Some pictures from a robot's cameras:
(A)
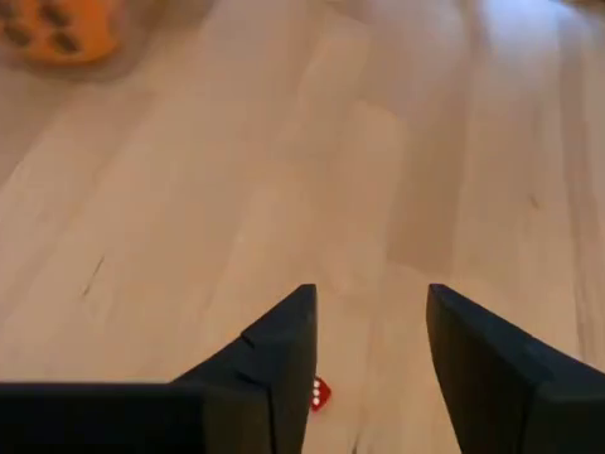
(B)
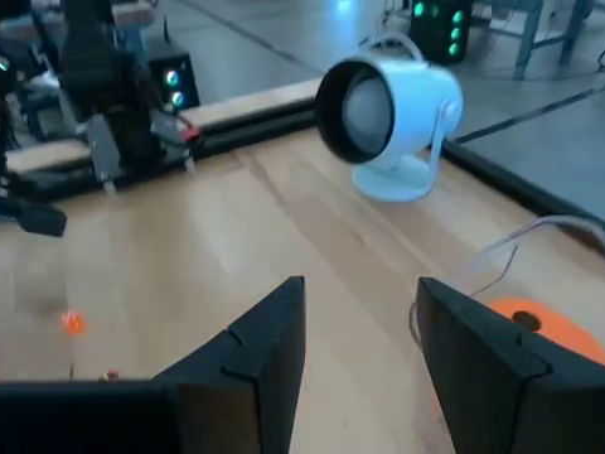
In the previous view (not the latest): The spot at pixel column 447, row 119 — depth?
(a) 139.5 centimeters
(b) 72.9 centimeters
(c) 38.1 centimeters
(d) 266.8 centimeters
(c)
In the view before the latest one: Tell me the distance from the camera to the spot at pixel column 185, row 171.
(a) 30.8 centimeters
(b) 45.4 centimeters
(a)
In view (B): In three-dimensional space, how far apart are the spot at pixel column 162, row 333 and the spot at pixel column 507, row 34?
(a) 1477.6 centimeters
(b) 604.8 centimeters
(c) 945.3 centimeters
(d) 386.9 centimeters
(d)
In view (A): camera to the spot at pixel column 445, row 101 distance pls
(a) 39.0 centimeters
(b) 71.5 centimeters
(a)
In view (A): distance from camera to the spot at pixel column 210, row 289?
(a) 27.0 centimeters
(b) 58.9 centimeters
(a)
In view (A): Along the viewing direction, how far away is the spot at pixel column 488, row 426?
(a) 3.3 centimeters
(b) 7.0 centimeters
(b)
